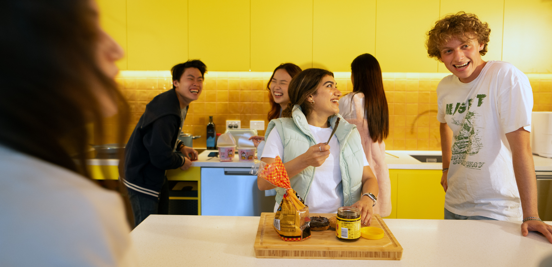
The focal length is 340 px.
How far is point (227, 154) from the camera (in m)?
2.42
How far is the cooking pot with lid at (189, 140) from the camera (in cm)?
284.0
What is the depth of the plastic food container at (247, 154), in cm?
244.7
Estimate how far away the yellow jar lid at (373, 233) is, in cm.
104.2
